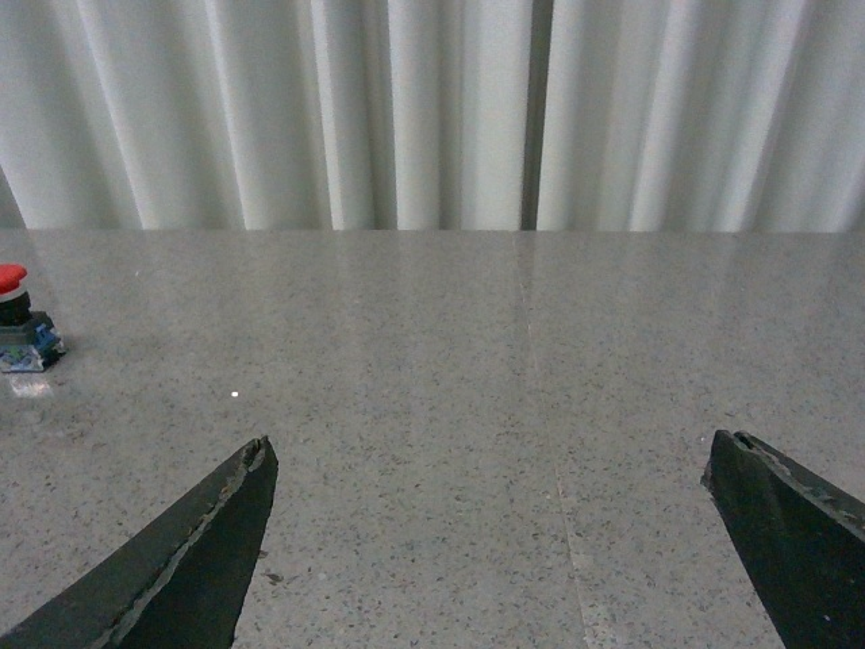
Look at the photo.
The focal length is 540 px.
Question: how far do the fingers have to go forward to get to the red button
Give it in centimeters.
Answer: around 27.4 cm

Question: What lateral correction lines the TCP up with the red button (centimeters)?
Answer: 30.9 cm to the left

